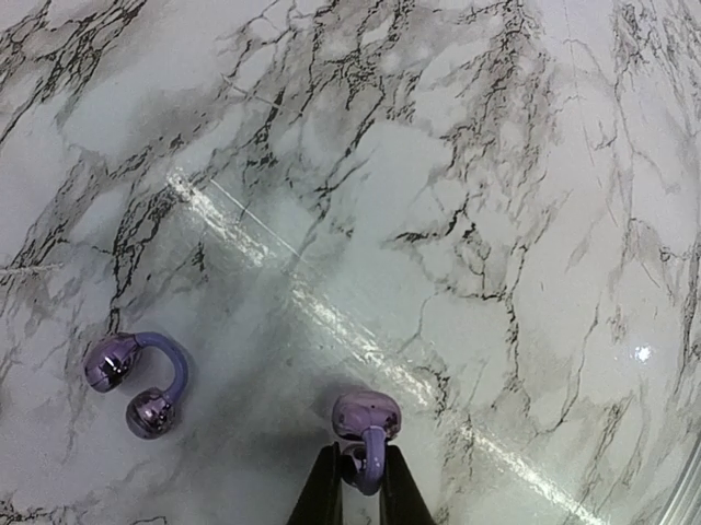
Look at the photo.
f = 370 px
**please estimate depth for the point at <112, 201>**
91 mm

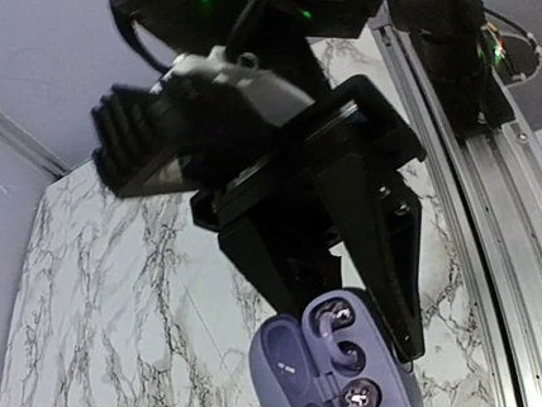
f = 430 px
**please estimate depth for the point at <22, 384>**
543 mm

